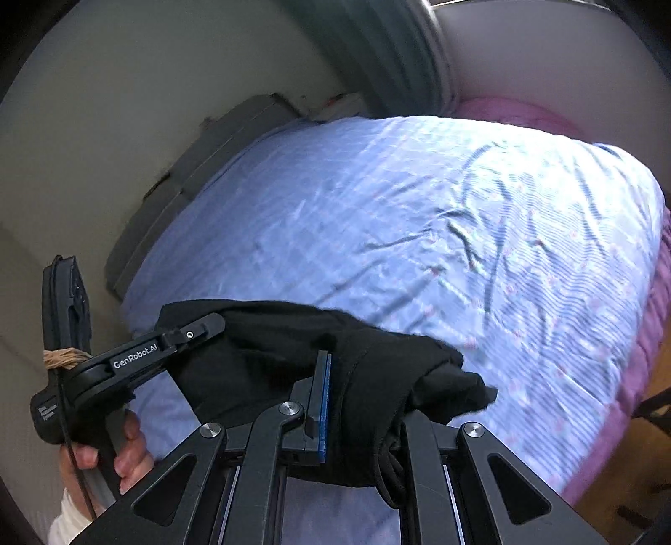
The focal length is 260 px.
Locate a grey headboard and estimate the distance from the camera (inches). (Use "n/a" if it's out of view.)
(189, 189), 56.8 inches
Which of these two is further from the camera: the blue sheet at pixel (420, 231), the surface at (464, 95)? (Use "n/a" if it's out of view.)
surface at (464, 95)
What's the depth to the surface at (219, 119)? (in inches) Digits only.
57.7
